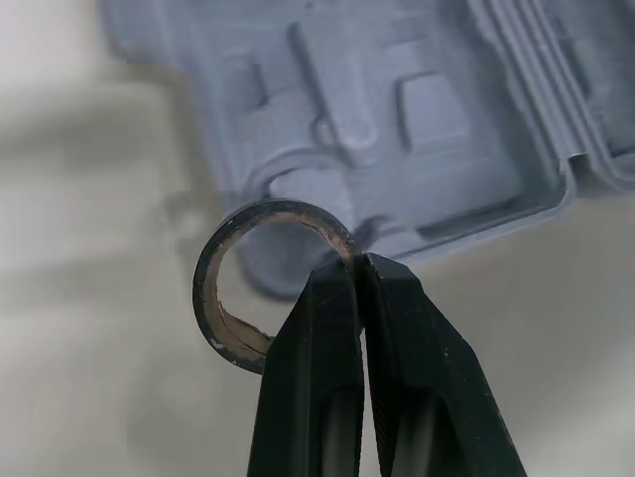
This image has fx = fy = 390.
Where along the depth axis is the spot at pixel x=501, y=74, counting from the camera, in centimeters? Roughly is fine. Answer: 15cm.
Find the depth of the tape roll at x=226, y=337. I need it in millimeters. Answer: 86mm.
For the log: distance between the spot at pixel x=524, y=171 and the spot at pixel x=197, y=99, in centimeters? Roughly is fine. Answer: 12cm.
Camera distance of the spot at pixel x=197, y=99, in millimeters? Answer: 132mm.
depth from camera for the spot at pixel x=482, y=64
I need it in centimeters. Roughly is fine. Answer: 16cm.
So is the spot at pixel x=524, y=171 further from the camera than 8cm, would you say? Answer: Yes.
